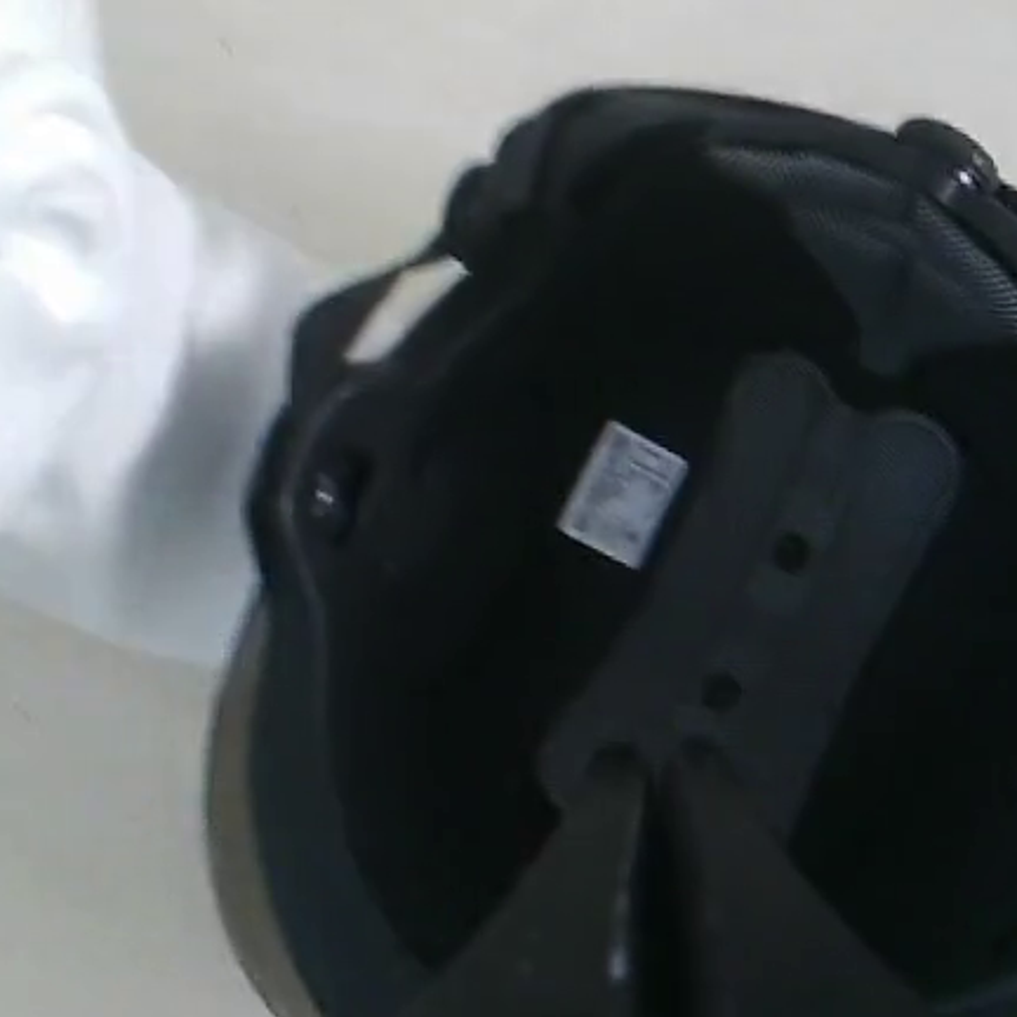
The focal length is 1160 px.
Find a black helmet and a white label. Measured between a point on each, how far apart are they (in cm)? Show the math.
Black helmet: pixel (792, 460), depth ≈ 37.6 cm
White label: pixel (629, 483), depth ≈ 37.5 cm
Difference in the image plane ≈ 5.3 cm
Depth difference = 37.6 − 37.5 = 0.1 cm
Distance = √(difference in the image plane² + depth difference²) = √(5.3² + 0.1²) = 5.3 cm
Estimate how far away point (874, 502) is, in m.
0.371
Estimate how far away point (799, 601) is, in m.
0.368
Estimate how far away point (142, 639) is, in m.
0.365
